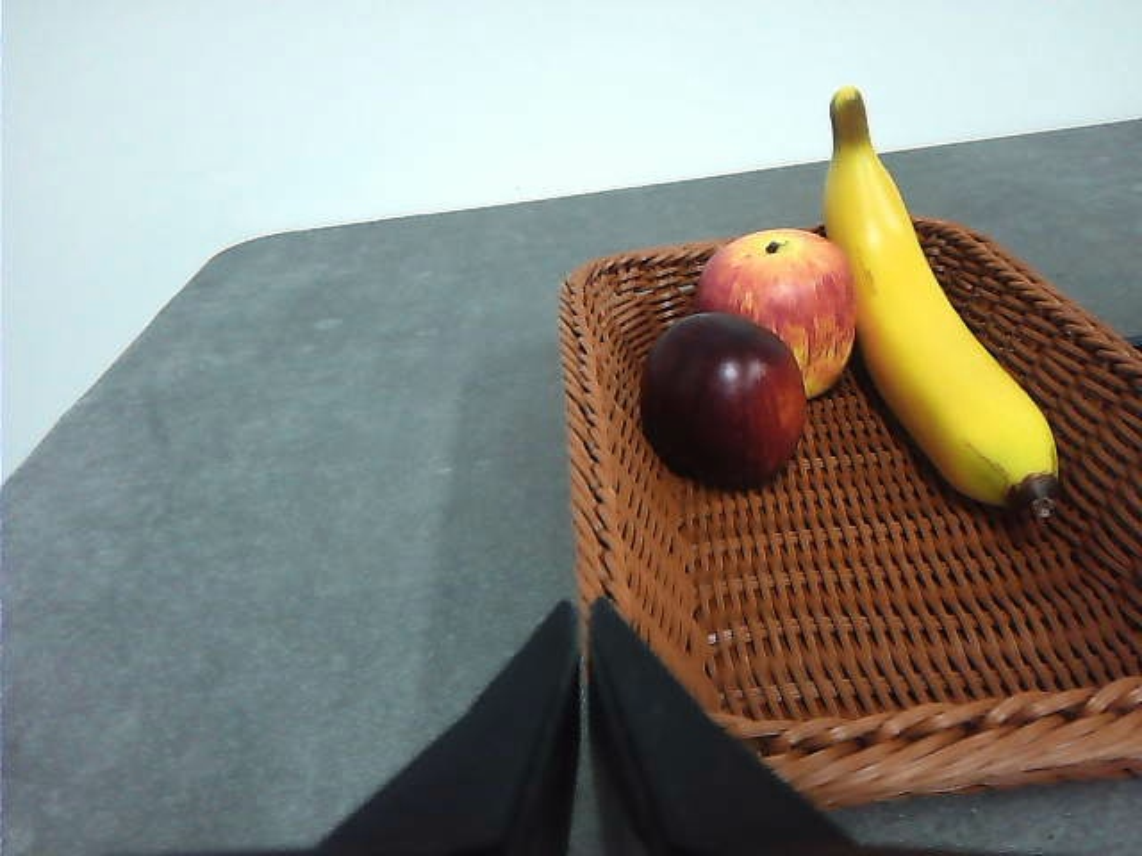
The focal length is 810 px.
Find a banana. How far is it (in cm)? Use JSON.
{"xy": [966, 411], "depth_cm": 28.7}
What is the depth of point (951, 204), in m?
0.585
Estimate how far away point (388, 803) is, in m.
0.073
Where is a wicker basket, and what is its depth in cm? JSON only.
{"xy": [898, 637], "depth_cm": 25.2}
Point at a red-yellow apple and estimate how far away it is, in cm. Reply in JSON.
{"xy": [778, 277], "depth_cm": 33.1}
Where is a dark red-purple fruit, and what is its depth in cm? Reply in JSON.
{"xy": [723, 387], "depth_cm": 29.4}
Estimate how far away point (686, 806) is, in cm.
7.1
